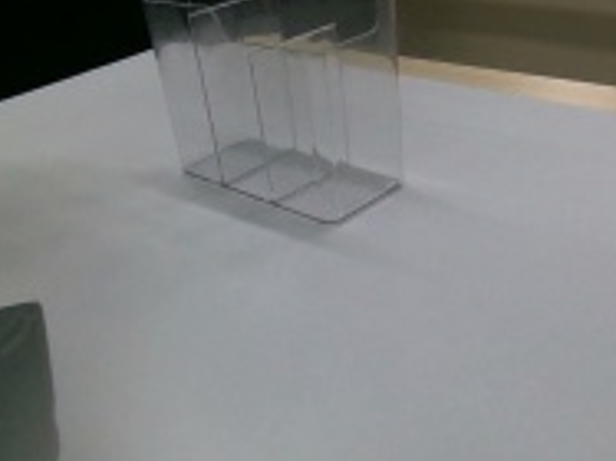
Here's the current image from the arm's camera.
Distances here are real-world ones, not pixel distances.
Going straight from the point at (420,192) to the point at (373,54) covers 0.077 m.
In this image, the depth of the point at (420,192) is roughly 0.373 m.
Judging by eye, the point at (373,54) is 0.336 m from the camera.
